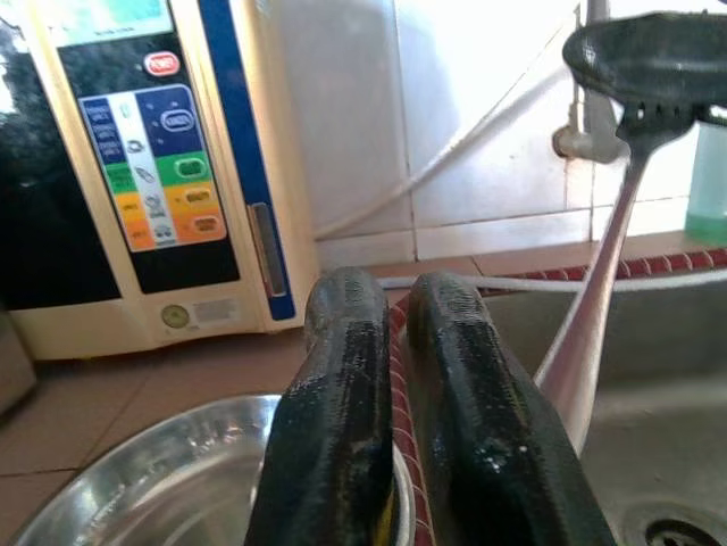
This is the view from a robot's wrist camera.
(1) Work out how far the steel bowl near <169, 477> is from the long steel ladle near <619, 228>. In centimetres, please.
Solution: ~24.0 cm
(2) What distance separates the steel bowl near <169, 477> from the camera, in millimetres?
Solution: Estimated at 237 mm.
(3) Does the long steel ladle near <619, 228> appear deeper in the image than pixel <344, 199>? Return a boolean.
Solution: false
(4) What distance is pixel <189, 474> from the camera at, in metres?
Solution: Approximately 0.240 m.
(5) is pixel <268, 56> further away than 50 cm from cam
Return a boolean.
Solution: false
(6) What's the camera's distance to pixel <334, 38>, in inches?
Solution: Somewhere near 17.0 in.
